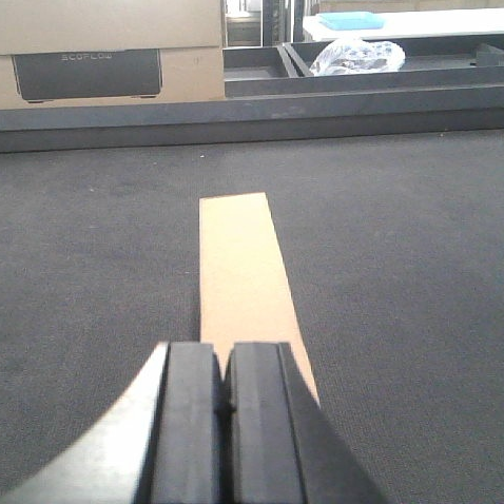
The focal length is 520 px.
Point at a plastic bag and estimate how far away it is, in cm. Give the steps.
Position in the image: (346, 55)
Endpoints: (318, 57), (404, 53)
Apparent size = √((404 − 318)² + (57 − 53)²) = 86 px
Actual size ≈ 25.7 cm
Distance = focal length × actual size / apparent size = 520 × 25.7 / 86 = 155.4 cm
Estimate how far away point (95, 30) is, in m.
0.877
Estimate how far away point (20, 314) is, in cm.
54.2
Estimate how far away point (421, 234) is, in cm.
64.5
